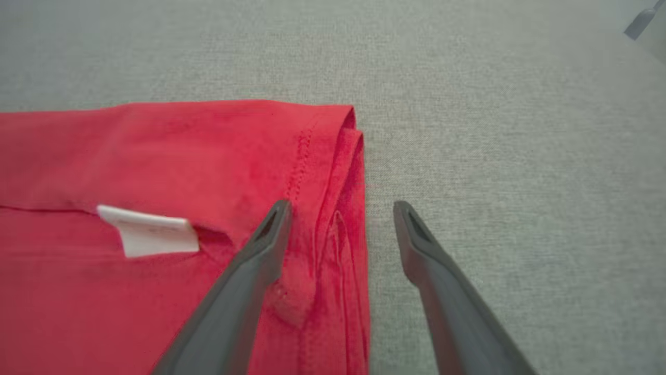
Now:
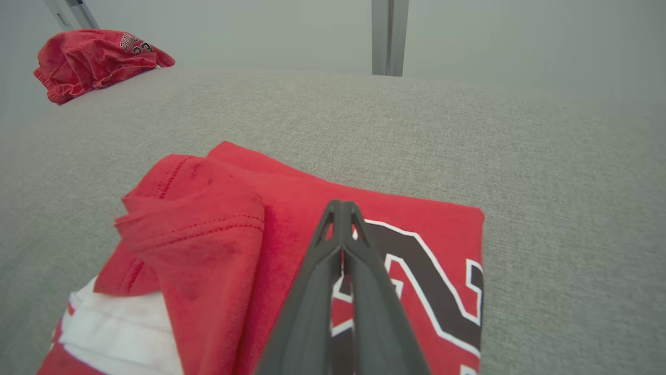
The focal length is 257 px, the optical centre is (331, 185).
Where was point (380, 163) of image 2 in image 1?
[148, 70]
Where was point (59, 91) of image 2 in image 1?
out of view
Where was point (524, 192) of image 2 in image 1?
[294, 70]
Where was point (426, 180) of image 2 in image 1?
[195, 77]
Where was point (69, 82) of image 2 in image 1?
out of view
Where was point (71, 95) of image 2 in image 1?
out of view
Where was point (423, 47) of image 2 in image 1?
out of view
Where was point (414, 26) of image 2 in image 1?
out of view
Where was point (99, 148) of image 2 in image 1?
out of view
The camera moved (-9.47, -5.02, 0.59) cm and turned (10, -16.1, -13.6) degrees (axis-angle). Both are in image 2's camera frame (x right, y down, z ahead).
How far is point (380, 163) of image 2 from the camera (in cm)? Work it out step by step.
Match in image 1: (148, 70)
Lens distortion: small
Without the rotation = (148, 70) rotated by (-10, 16.1, 13.6) degrees = (268, 106)
Parallax in x = 268 - 380 = -112 px
Pixels from centre = 268 - 331 = -63 px
Depth = (focal length * move right - pixels from centre * move ahead) / parallax = (257 * (-9.47) - (-63) * 0.59) / (-112) = (-2433.79 - (-37.17)) / (-112) = -2396.62 / (-112) = 21.4 cm
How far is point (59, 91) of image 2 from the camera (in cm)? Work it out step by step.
Match in image 1: out of view, so can't triangulate
Estimated depth: about 46.4 cm
